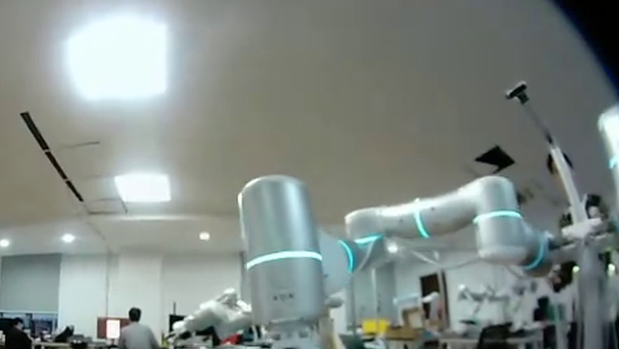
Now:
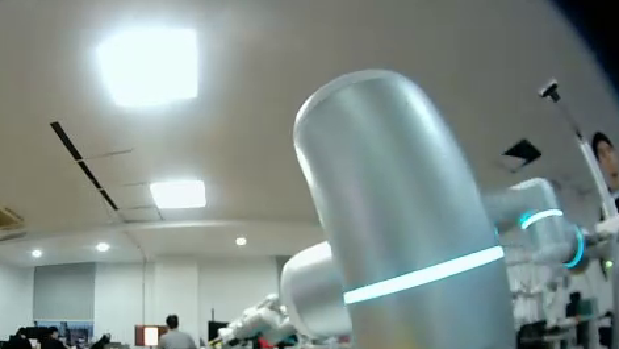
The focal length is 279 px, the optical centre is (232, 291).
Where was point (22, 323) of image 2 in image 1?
out of view
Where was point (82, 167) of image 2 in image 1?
[49, 158]
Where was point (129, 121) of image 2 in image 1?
[97, 114]
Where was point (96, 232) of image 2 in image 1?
[62, 223]
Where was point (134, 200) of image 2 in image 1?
[100, 192]
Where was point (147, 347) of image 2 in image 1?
[109, 339]
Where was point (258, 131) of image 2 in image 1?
[223, 127]
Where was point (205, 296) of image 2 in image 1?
[168, 290]
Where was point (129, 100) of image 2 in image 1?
[98, 93]
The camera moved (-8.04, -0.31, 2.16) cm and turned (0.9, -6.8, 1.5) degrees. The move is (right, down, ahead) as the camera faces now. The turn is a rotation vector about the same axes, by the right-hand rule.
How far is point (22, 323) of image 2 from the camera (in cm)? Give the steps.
Same point in image 1: out of view, so can't triangulate
Estimated depth ≈ 445.2 cm
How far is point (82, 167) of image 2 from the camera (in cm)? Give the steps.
Same point in image 1: (49, 158)
Lens distortion: too large to triangulate
Estimated depth ≈ 226.9 cm
